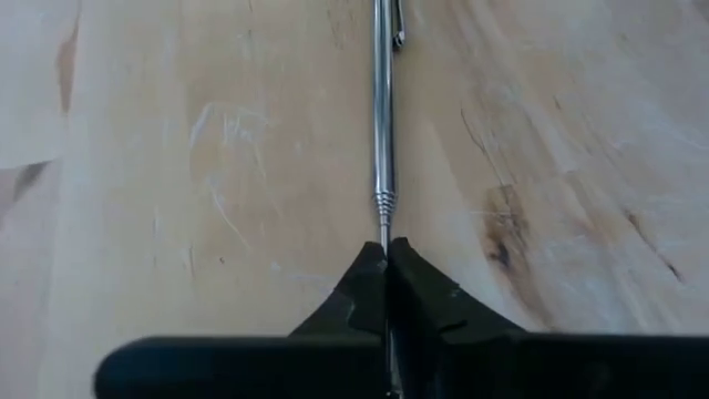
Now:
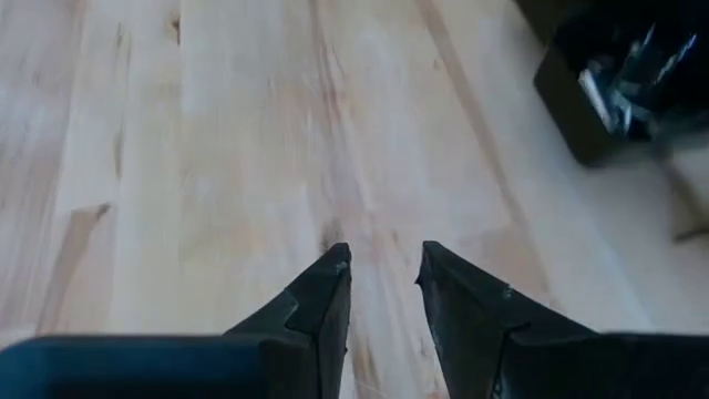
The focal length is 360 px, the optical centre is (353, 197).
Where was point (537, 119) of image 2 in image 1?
out of view
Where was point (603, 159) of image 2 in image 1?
out of view
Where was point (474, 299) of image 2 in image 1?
on the gripper
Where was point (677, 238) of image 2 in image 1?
out of view
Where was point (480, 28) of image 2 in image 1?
out of view
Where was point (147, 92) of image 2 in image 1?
out of view
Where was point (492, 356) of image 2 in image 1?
on the gripper
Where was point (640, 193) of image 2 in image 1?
out of view
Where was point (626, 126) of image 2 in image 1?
out of view
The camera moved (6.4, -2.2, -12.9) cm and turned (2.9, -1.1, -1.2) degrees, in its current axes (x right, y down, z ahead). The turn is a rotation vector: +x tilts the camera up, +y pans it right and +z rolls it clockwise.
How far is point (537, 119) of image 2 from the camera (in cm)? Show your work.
In image 1: out of view, so can't triangulate
Depth by eye ≈ 27.6 cm
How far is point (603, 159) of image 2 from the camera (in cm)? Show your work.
In image 1: out of view, so can't triangulate
Depth by eye ≈ 22.9 cm
